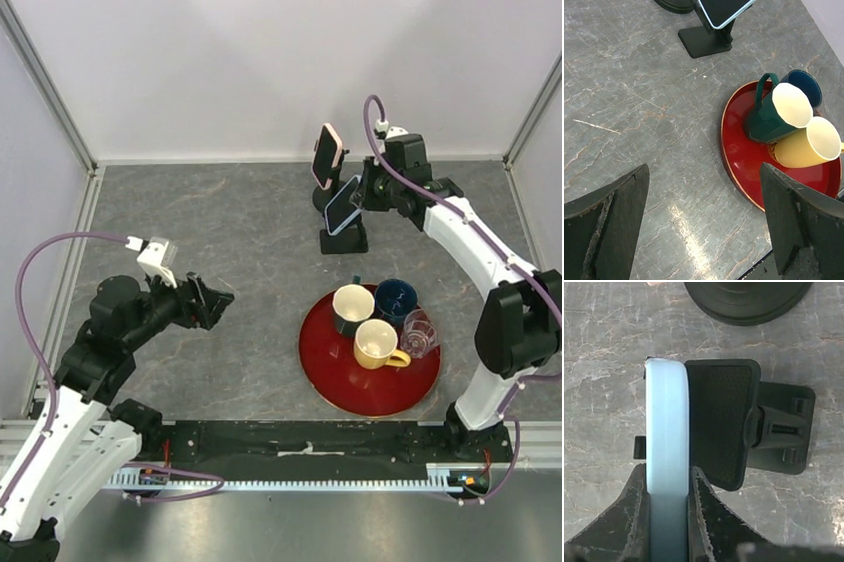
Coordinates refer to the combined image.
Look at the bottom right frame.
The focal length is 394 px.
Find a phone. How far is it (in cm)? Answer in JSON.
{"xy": [666, 431], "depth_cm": 11.3}
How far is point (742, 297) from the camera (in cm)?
31.2
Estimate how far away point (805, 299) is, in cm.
31.2
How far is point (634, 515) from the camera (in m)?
0.097
